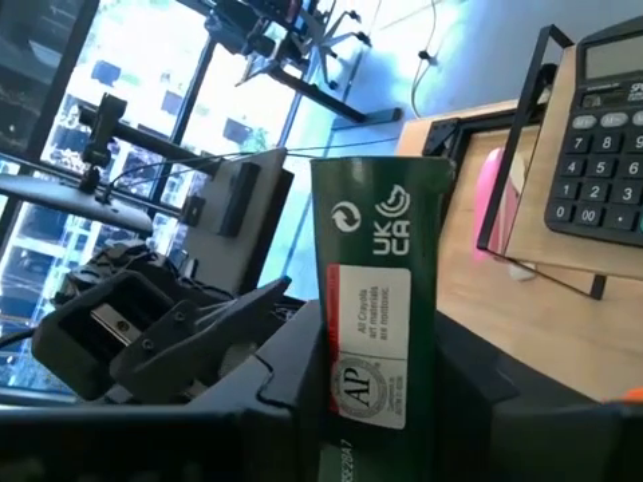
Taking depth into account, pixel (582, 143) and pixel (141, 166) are 3193mm apart.
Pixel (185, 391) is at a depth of 199mm.
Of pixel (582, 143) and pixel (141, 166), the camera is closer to pixel (582, 143).
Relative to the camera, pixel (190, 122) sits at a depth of 3468mm.
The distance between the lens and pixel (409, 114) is 2399mm.
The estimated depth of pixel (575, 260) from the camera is 315mm.
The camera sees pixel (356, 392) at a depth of 81mm.
